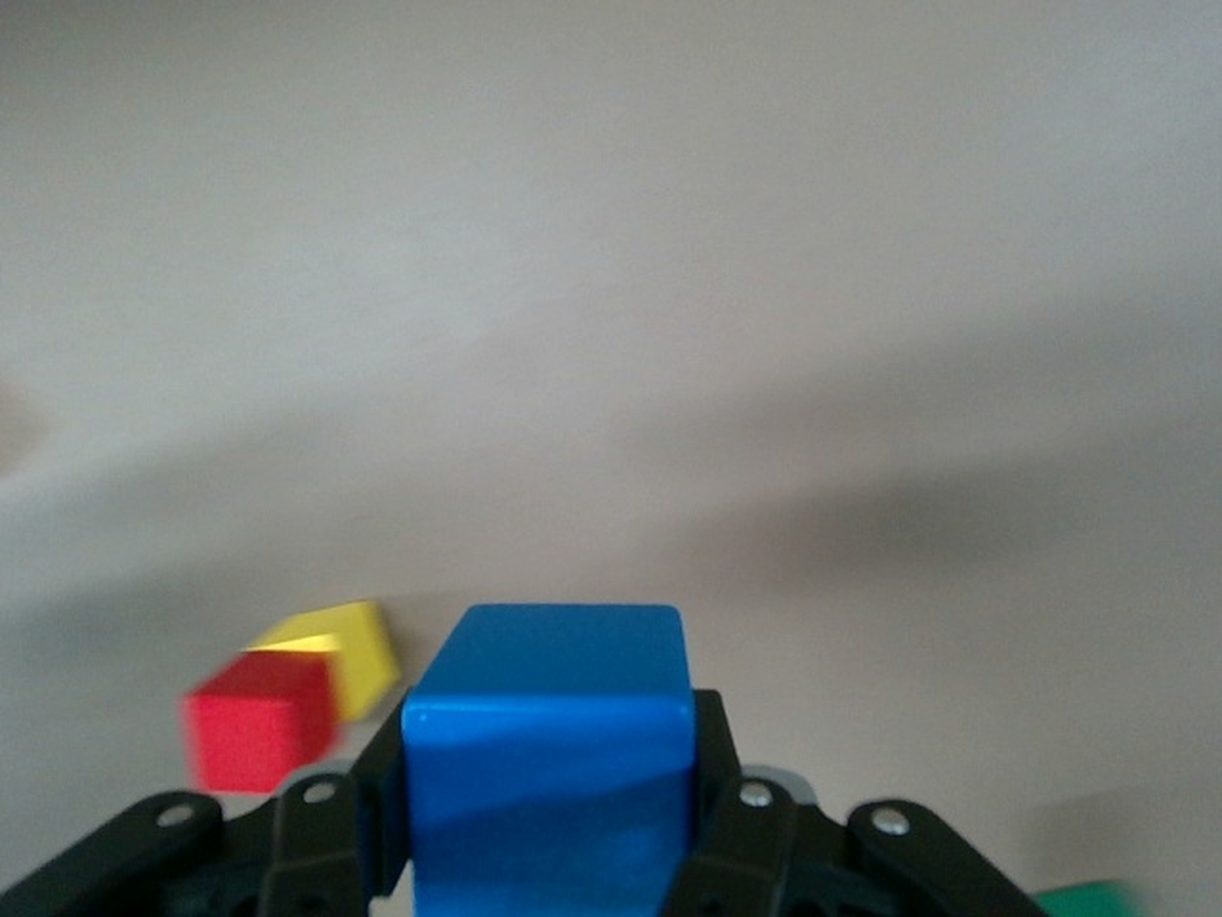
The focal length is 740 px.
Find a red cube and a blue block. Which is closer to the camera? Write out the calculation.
Red cube: pixel (260, 717), depth ~ 32.4 cm
Blue block: pixel (548, 721), depth ~ 12.4 cm
Compare the depths: 12.4 < 32.4
Answer: blue block
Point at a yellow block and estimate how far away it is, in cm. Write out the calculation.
Pixel: (350, 631)
Opposite edges: (297, 613), (390, 685)
Apparent size = sqrt((390 - 297)**2 + (685 - 613)**2) = 118 px
Real size ~ 6.7 cm
Distance = focal length * real size / apparent size = 740 * 6.7 / 118 = 42.0 cm
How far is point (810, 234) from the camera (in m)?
0.357
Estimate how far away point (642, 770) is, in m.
0.124
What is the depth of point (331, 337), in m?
0.393
